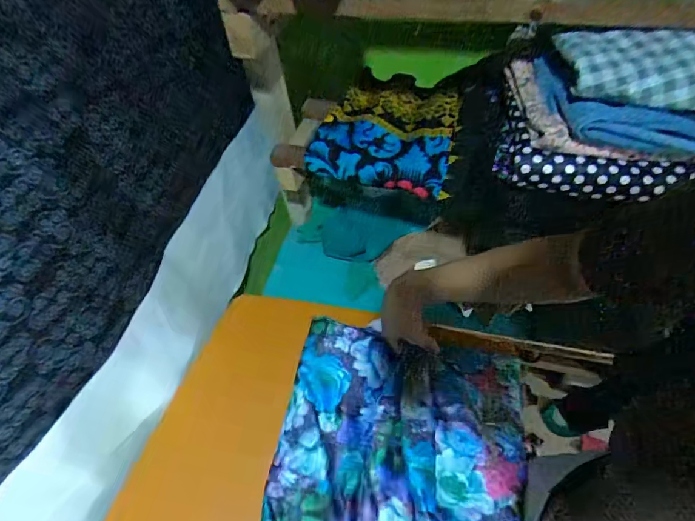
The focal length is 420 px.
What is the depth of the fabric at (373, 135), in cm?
71.4
